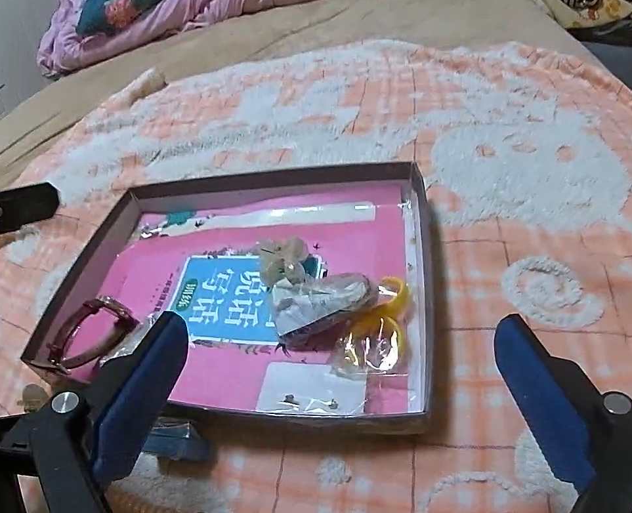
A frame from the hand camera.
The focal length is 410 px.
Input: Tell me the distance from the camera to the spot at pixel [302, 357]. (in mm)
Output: 262 mm
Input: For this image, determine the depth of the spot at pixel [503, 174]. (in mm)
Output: 355 mm
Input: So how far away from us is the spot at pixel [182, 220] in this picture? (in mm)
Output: 400 mm
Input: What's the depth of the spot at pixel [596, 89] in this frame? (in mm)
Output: 438 mm
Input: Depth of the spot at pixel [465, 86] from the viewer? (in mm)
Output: 510 mm
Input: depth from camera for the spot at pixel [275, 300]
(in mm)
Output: 272 mm
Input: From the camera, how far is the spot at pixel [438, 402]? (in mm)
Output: 220 mm
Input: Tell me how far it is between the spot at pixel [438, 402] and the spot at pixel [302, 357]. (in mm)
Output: 93 mm
